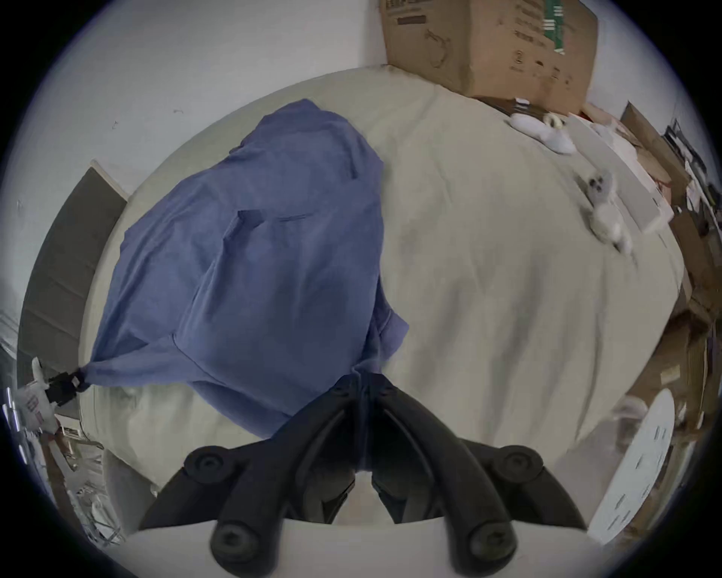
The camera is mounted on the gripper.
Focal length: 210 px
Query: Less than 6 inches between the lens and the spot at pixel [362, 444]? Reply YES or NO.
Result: YES.
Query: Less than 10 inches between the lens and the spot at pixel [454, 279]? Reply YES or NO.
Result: YES.
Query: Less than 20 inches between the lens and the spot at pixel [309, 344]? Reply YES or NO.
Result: YES.
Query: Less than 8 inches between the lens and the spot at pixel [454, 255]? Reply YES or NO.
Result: YES.
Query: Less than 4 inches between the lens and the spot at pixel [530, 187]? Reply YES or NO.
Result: NO.
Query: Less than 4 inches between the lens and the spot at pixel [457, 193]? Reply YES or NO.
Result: NO.
